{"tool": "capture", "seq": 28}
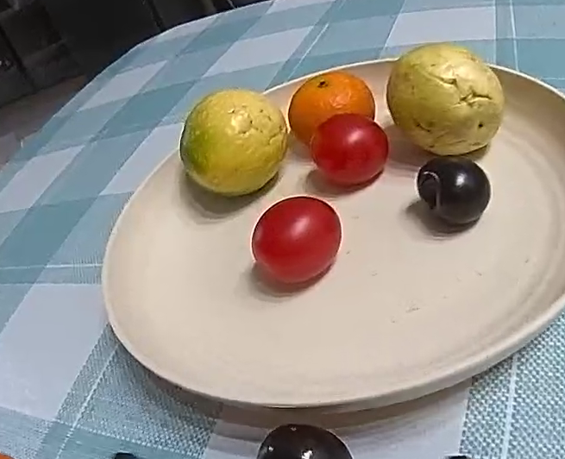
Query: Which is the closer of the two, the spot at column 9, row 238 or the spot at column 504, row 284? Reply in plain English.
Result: Of the spot at column 9, row 238 and the spot at column 504, row 284, the lower depth value goes to the spot at column 504, row 284.
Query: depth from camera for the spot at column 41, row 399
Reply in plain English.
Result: From the look of it, the spot at column 41, row 399 is 20 cm from the camera.
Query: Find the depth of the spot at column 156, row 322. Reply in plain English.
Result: The spot at column 156, row 322 lies at roughly 19 cm from the camera.
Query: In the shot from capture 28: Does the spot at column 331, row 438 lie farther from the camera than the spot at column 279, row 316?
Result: no
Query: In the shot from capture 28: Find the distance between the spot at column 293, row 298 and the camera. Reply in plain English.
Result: The spot at column 293, row 298 lies at roughly 19 cm from the camera.
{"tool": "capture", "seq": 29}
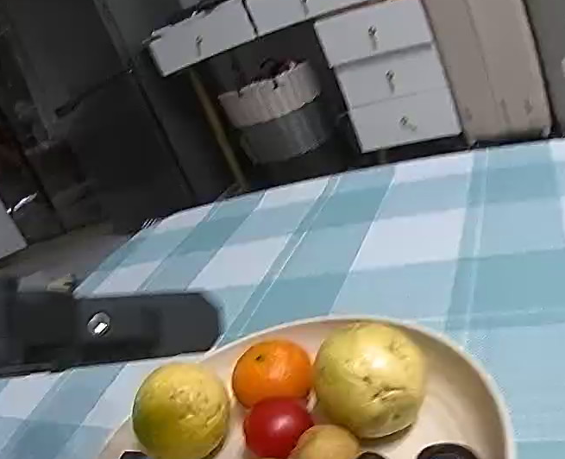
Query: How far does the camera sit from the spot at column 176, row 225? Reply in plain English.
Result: The spot at column 176, row 225 appears at a camera distance of 62 cm.
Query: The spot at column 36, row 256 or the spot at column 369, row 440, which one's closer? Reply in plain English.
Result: Between the spot at column 369, row 440 and the spot at column 36, row 256, the one that comes first in depth is the spot at column 369, row 440.
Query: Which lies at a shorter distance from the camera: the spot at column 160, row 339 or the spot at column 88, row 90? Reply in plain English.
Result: Comparing how far the spot at column 160, row 339 and the spot at column 88, row 90 are from the camera, the nearer is the spot at column 160, row 339.
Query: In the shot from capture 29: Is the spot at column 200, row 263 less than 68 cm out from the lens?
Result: yes
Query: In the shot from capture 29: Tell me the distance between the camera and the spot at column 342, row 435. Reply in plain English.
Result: The spot at column 342, row 435 sits 20 cm from the camera.
